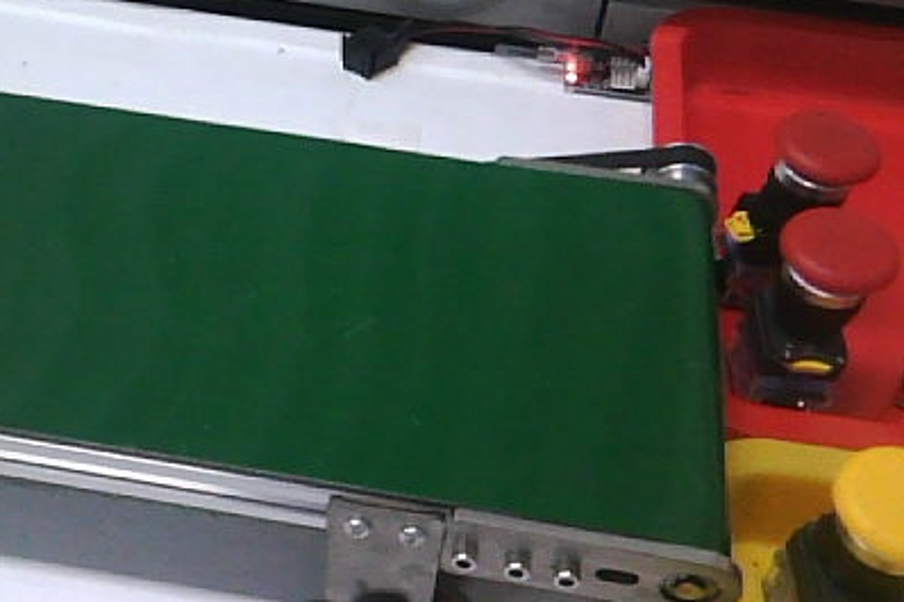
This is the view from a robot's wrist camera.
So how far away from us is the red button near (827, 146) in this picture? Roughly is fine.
16 inches
